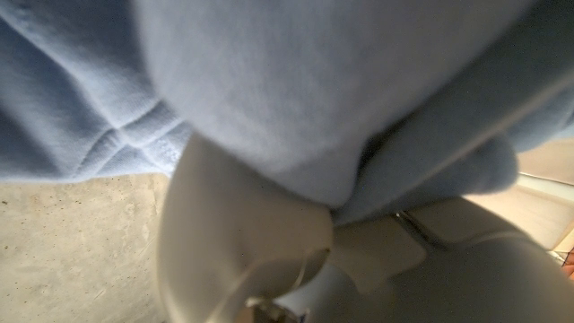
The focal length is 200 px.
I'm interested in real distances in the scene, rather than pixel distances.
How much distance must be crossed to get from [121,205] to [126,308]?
19.81 inches

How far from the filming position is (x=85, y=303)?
795 millimetres

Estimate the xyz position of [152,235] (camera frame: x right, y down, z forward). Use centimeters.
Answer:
(-61.8, 29.2, 94.1)

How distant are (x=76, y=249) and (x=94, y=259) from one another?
0.079 m

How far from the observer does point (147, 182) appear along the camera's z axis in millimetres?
854

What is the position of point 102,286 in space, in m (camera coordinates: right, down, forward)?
(-0.753, 0.452, 0.829)

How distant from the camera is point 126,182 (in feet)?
2.590

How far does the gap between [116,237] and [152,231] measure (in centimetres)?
13.9

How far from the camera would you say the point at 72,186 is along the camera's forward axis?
2.177 feet

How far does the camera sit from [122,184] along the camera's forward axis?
0.779 m

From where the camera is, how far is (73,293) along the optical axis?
2.469ft

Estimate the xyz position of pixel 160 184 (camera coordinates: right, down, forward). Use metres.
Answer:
(-0.559, 0.067, 0.901)

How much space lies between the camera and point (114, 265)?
2.761 feet

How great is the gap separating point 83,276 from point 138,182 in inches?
14.63

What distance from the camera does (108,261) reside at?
81.9cm

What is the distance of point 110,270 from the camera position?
83.7 centimetres
